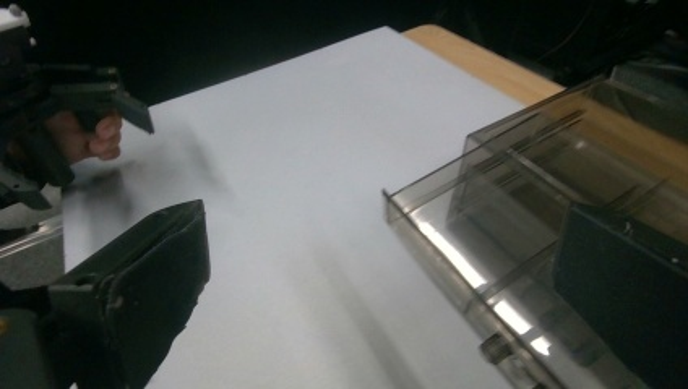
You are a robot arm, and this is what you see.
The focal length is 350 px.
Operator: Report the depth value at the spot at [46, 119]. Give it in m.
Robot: Seen from the camera, the spot at [46, 119] lies at a depth of 0.283 m.
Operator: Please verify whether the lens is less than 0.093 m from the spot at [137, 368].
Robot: Yes.
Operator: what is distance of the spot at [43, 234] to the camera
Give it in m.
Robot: From where the picture was taken, the spot at [43, 234] is about 1.125 m away.
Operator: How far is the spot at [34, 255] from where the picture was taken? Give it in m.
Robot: The camera is separated from the spot at [34, 255] by 1.113 m.
